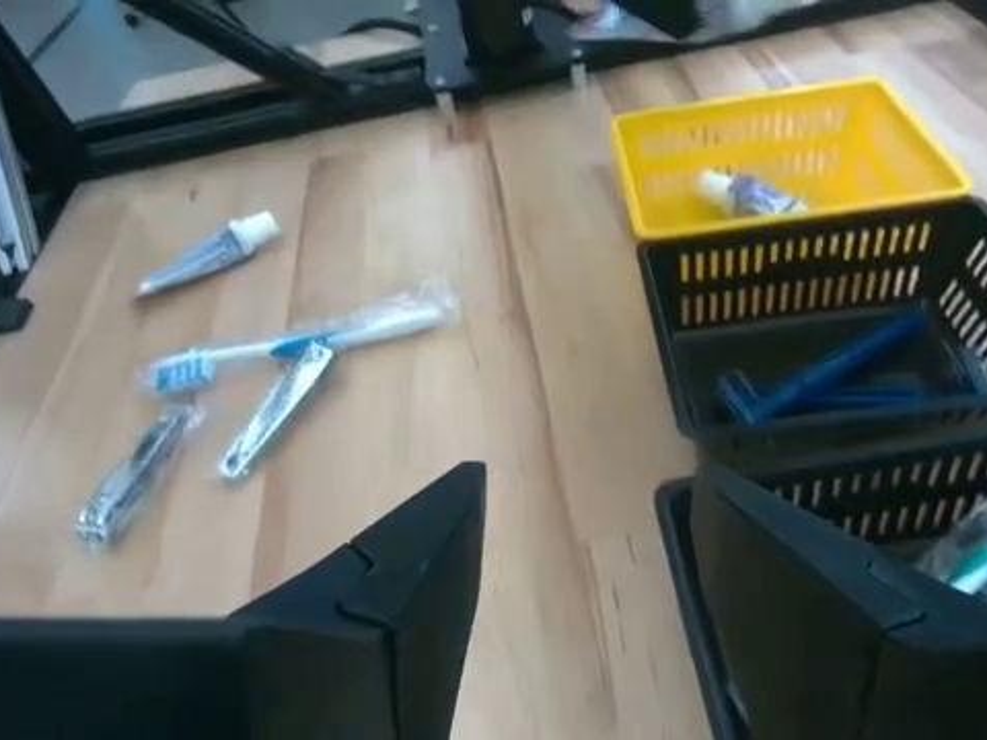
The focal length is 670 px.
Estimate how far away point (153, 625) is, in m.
0.04
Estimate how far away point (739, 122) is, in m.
0.37
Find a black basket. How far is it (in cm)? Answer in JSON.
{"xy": [765, 294], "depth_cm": 32.3}
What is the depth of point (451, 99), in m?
0.52
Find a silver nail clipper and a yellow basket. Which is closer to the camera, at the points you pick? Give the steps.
Silver nail clipper: at (301, 381), depth ≈ 33.8 cm
Yellow basket: at (829, 140), depth ≈ 38.2 cm
Compare the depths: 33.8 < 38.2
Closer: silver nail clipper
